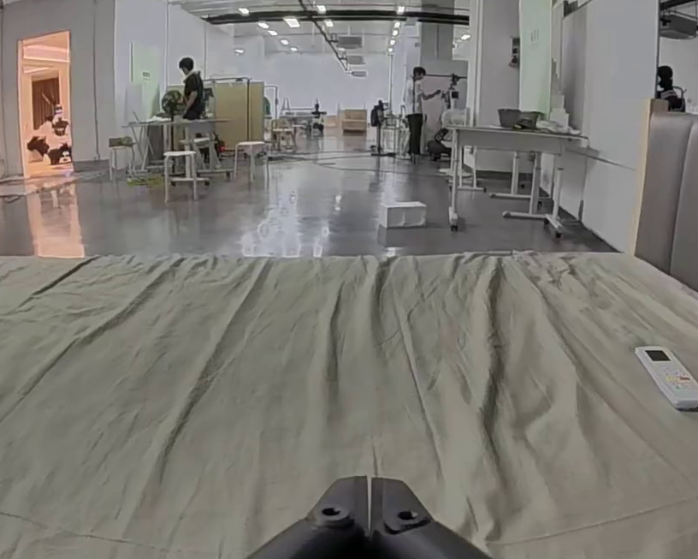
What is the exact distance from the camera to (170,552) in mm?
316

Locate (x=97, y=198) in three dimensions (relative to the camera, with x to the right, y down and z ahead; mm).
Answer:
(-2739, -876, 4811)

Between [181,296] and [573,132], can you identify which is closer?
[181,296]

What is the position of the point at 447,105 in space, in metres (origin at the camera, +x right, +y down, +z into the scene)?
(1.455, -2.589, 6.831)

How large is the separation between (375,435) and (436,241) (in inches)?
107.05

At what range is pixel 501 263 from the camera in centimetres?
98.9

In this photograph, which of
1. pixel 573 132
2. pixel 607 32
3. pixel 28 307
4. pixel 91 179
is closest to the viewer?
pixel 28 307

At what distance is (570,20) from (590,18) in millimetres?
503

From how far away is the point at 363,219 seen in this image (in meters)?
3.71

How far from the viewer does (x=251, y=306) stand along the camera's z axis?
778 millimetres

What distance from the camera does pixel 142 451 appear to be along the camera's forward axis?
1.397 ft

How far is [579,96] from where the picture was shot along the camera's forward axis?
330.6 centimetres

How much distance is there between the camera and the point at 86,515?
33.9cm

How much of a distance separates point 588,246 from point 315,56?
553.1cm

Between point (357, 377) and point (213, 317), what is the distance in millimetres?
279

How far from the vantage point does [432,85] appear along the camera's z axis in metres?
6.76

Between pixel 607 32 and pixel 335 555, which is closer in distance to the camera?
pixel 335 555

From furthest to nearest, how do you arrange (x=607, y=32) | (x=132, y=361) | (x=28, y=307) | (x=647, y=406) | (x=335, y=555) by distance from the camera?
1. (x=607, y=32)
2. (x=28, y=307)
3. (x=132, y=361)
4. (x=647, y=406)
5. (x=335, y=555)

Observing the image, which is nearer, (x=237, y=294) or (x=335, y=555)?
(x=335, y=555)

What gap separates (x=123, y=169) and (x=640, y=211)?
6457 millimetres

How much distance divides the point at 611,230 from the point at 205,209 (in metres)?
3.29

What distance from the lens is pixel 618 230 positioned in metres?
2.69

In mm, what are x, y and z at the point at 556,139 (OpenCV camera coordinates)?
(1468, -1001, 3153)
